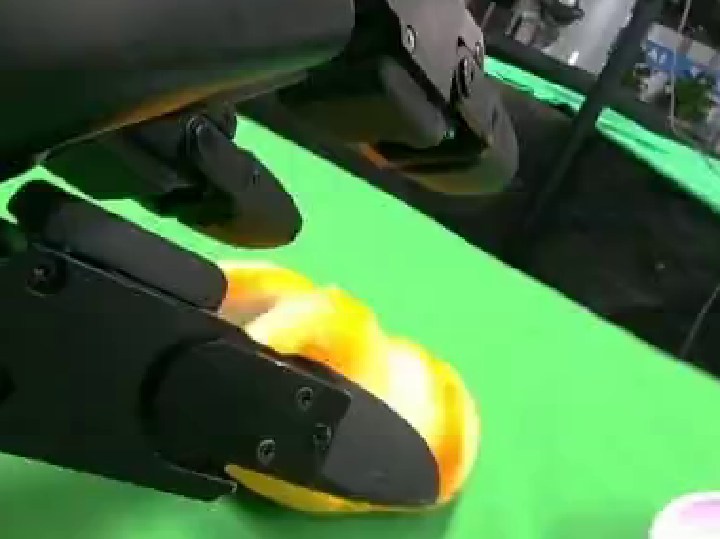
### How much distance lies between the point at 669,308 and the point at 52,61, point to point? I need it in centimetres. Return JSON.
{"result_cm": 92.2}

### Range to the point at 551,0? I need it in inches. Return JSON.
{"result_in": 62.8}

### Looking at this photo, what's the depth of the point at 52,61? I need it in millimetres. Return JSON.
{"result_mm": 61}

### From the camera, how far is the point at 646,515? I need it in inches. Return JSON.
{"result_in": 11.3}

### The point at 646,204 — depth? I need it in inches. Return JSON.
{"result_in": 34.3}

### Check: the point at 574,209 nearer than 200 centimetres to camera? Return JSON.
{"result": true}

